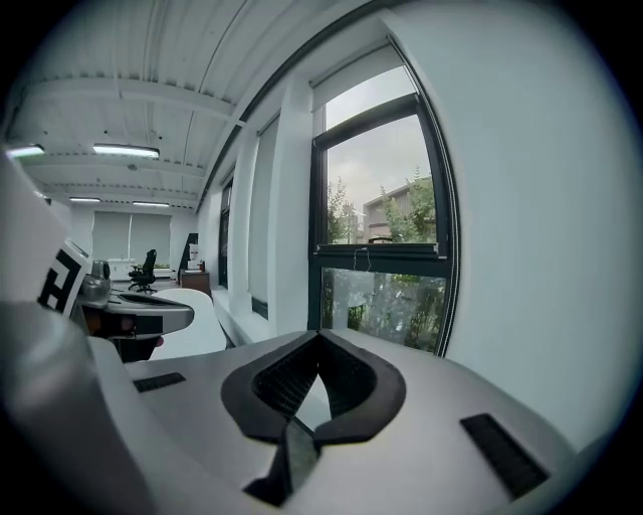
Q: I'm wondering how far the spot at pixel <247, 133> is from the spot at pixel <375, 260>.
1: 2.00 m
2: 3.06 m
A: 1
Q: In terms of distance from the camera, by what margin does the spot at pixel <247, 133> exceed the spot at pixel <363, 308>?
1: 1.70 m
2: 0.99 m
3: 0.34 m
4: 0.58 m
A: 4
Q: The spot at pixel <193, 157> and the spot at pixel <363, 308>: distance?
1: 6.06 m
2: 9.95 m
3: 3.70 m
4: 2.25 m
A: 3
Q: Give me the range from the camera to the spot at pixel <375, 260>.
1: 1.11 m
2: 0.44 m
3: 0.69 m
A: 3
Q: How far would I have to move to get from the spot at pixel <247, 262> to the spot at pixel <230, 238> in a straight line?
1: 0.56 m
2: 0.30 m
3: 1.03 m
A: 2
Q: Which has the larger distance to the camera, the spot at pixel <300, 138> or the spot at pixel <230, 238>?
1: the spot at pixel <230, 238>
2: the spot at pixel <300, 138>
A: 1
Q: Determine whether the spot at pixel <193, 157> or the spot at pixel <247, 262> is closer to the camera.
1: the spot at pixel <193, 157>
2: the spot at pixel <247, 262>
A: 2
